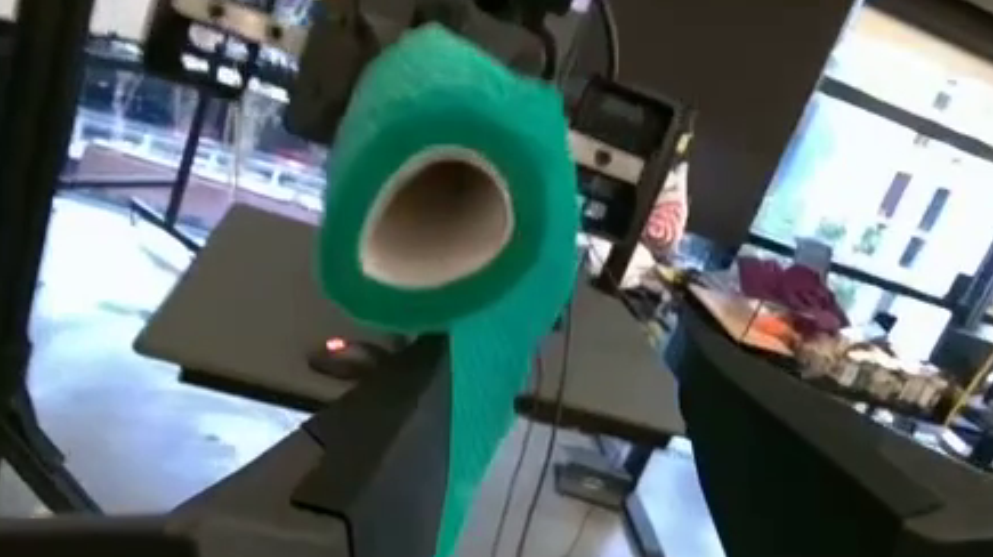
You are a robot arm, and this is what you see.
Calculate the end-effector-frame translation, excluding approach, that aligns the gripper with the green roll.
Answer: 19 mm left; 17 mm up
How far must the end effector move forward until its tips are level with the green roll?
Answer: Around 8 mm
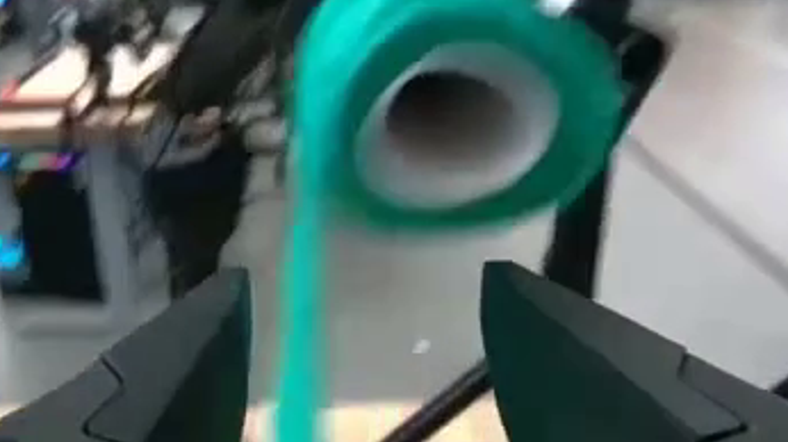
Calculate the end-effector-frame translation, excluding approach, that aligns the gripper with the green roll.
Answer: 7 mm right; 41 mm up
